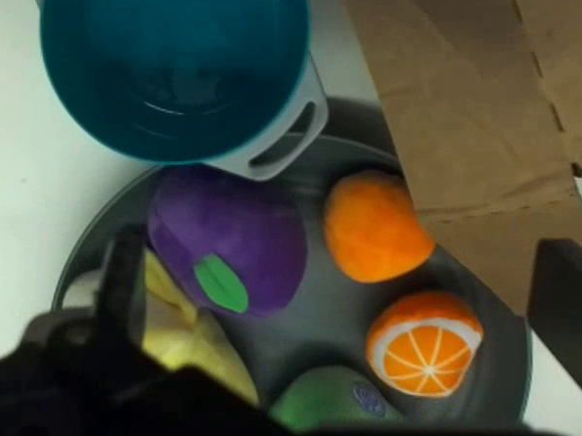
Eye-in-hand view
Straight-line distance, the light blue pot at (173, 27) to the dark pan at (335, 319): 18cm.
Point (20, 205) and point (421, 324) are 22cm apart.
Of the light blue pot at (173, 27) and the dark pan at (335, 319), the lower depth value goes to the light blue pot.
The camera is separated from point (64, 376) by 11cm.
